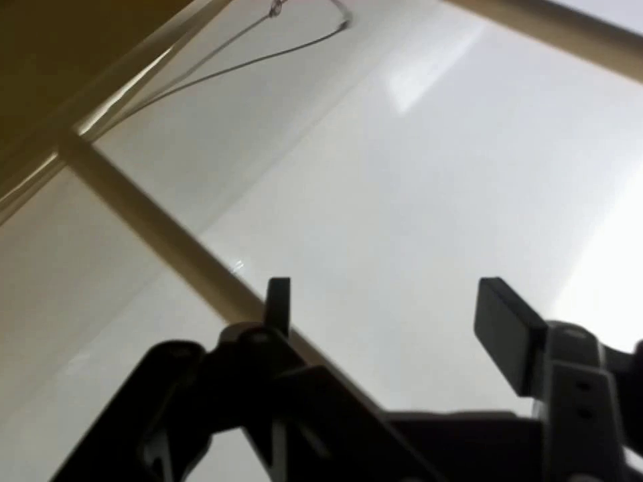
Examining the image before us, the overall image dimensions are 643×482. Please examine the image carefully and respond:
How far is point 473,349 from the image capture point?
1.028 ft

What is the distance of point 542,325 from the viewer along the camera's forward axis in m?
0.13

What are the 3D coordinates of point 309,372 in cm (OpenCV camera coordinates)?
(-0.2, 2.7, 10.0)

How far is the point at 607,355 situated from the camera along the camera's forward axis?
126 millimetres

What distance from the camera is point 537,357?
0.430 feet

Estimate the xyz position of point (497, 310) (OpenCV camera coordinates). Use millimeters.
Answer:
(53, 21, 152)

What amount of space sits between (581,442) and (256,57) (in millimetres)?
360

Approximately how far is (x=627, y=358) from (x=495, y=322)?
3.6 centimetres

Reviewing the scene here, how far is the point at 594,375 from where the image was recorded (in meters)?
0.10

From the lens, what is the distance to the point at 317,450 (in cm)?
8.3

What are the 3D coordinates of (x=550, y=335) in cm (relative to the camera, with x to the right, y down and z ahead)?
(5.7, 2.4, 12.7)

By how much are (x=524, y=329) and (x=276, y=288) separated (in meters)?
0.07

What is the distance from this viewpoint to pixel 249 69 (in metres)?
0.38

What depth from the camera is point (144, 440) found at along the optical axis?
8.5 cm

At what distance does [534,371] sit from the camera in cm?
13.3

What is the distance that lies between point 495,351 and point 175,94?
1.029ft
